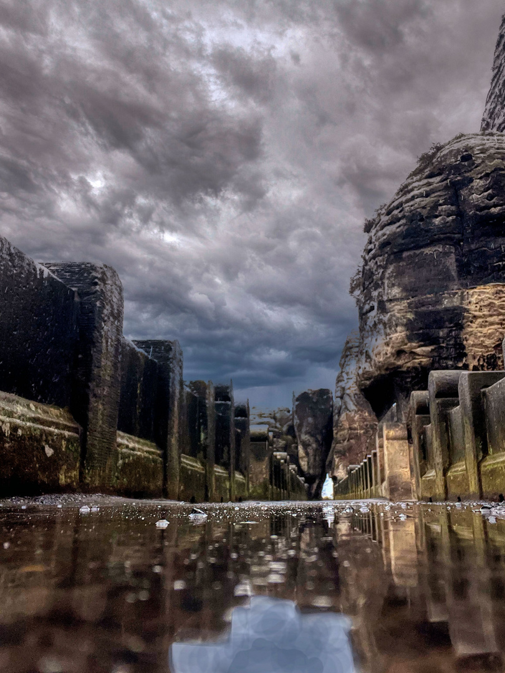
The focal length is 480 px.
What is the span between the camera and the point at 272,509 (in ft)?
14.2

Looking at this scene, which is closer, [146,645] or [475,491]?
[146,645]

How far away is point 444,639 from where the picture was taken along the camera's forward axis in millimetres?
476

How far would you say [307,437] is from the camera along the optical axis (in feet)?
128

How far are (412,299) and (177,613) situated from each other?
16.0 meters

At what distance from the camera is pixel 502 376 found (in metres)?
5.97

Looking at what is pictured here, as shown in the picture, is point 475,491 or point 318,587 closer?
point 318,587

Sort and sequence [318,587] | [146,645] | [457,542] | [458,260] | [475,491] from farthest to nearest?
[458,260] > [475,491] > [457,542] > [318,587] > [146,645]

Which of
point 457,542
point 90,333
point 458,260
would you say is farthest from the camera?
point 458,260

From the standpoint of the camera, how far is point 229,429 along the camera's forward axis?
16984mm

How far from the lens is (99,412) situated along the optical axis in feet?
23.3

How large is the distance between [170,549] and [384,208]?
18039 millimetres

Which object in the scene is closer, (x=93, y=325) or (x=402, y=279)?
(x=93, y=325)

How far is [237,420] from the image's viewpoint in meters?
19.6

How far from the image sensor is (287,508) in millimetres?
4559

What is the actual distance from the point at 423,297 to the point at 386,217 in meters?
3.59

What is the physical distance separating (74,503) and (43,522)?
286 centimetres

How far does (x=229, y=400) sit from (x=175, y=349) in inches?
259

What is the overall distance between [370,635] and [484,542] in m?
1.08

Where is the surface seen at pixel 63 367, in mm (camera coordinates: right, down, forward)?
(-2654, 443, 6809)

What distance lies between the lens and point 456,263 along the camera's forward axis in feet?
50.6

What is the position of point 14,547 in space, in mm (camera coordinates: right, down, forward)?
(-668, 591, 1354)

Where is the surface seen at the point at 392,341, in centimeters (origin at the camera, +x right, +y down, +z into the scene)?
(452, 17, 1562)
